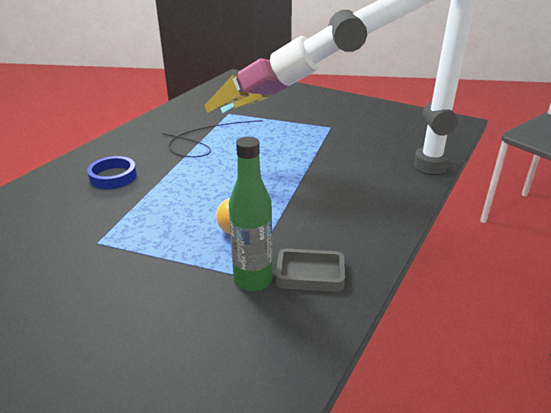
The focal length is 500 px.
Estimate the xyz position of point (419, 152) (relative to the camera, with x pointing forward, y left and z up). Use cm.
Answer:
(103.1, -29.6, 11.1)

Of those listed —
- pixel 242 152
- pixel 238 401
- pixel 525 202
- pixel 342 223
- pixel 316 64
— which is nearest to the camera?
pixel 238 401

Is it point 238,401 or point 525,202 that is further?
point 525,202

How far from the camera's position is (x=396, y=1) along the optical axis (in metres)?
0.788

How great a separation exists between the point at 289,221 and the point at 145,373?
1.226 ft

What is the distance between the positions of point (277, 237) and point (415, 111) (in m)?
0.644

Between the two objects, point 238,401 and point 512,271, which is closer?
point 238,401

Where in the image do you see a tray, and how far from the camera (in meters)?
(310, 270), 0.778 meters

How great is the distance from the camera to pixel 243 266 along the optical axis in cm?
71.7

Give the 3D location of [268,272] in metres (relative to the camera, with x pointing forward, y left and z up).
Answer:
(0.740, 0.010, -0.098)

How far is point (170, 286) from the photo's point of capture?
75.4 cm

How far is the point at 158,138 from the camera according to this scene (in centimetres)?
117.0

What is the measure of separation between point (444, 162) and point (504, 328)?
44.99 inches

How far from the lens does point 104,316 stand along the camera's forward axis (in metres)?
0.703

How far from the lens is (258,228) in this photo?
26.80 inches

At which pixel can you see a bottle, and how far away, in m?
[251,220], 0.670 m

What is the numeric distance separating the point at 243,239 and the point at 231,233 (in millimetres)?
22

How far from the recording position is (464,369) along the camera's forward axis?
1720mm

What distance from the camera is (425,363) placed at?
1.740 m
